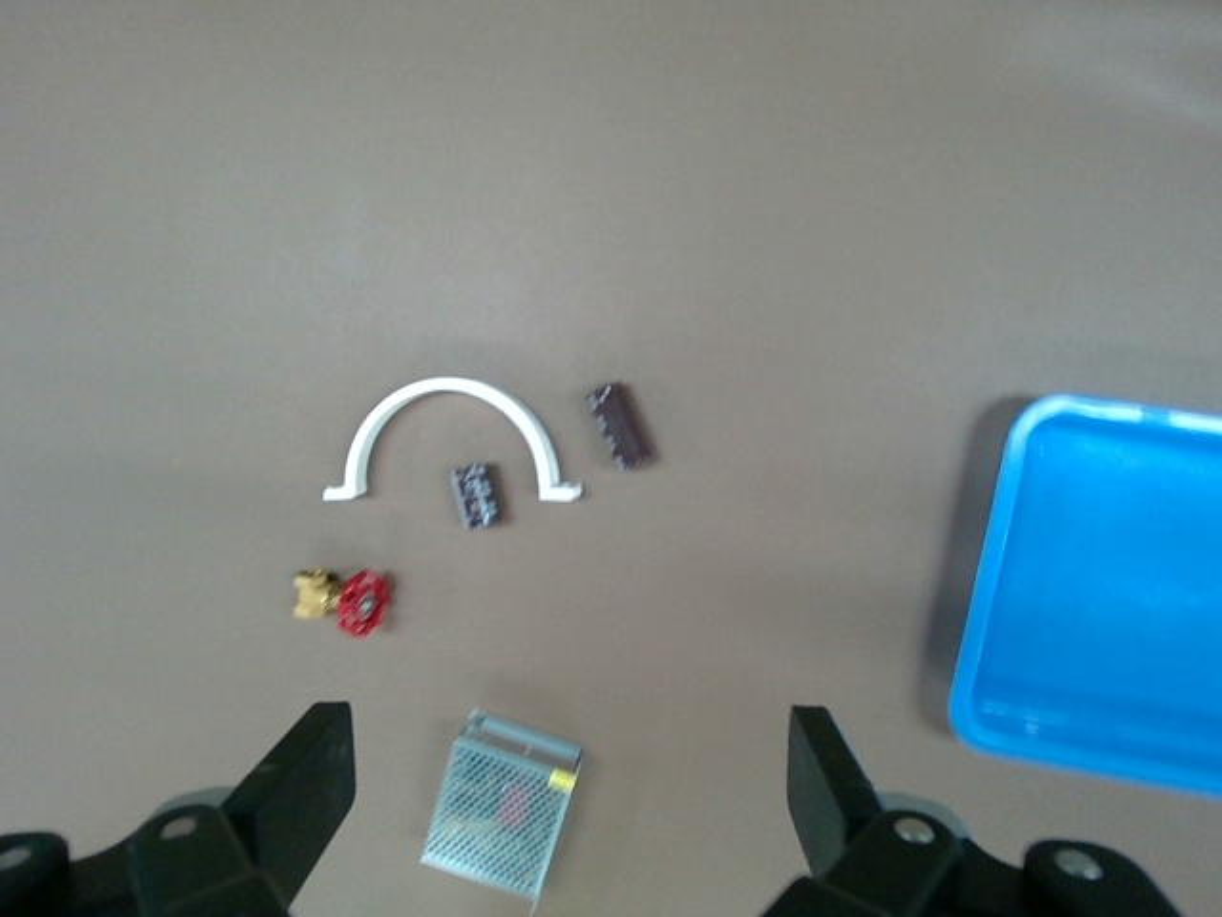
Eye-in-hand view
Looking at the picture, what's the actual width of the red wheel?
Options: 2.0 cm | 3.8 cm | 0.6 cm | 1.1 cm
3.8 cm
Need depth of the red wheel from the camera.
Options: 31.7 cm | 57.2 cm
57.2 cm
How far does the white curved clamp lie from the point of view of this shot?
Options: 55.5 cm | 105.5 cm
55.5 cm
